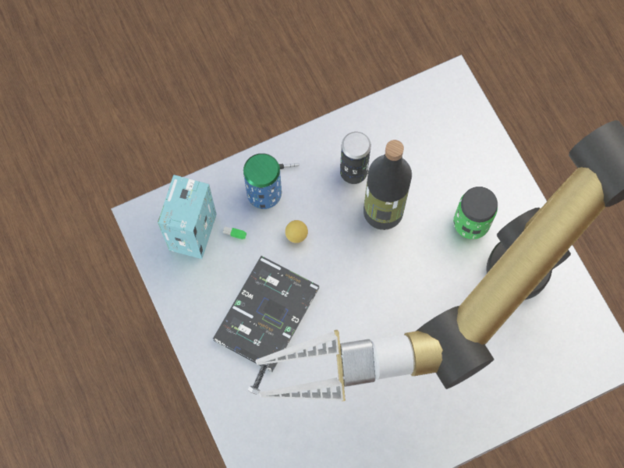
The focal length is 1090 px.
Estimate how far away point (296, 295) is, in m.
1.981
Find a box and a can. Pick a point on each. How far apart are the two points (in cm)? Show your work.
Box: at (187, 217), depth ~ 187.7 cm
Can: at (263, 180), depth ~ 193.9 cm
Gap in the image plane ~ 14.3 cm
Depth gap = 193.9 - 187.7 = 6.2 cm
Total distance = sqrt(gap in the image plane**2 + depth gap**2) = sqrt(14.3**2 + 6.2**2) = 15.6 cm
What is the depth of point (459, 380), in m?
1.651
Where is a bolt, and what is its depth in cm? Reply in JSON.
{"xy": [258, 380], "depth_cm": 161.3}
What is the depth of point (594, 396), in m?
1.938
